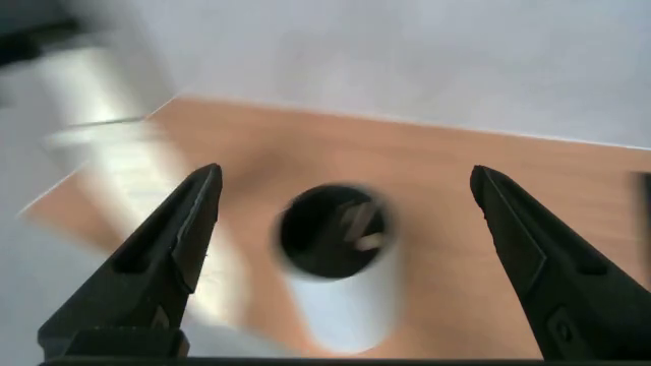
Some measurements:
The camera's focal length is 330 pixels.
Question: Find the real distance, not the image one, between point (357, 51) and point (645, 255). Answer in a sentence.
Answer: My estimate is 61.3 cm.

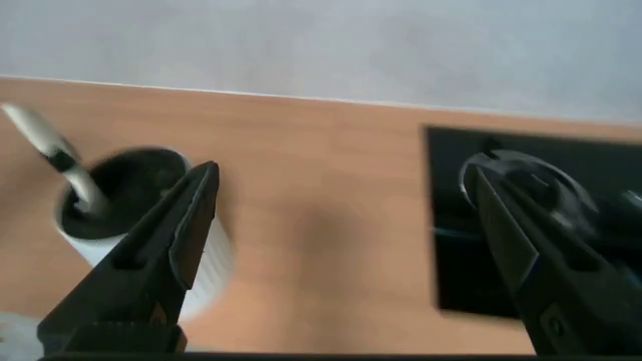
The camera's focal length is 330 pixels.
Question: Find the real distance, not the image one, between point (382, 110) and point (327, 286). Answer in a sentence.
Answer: My estimate is 42.2 cm.

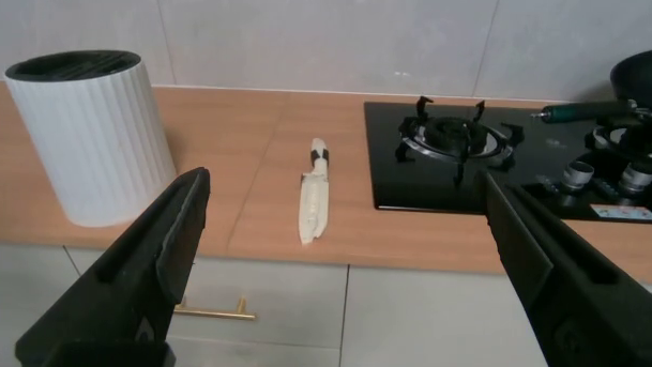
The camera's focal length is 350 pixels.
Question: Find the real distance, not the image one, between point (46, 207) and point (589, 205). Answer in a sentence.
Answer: My estimate is 79.8 cm.

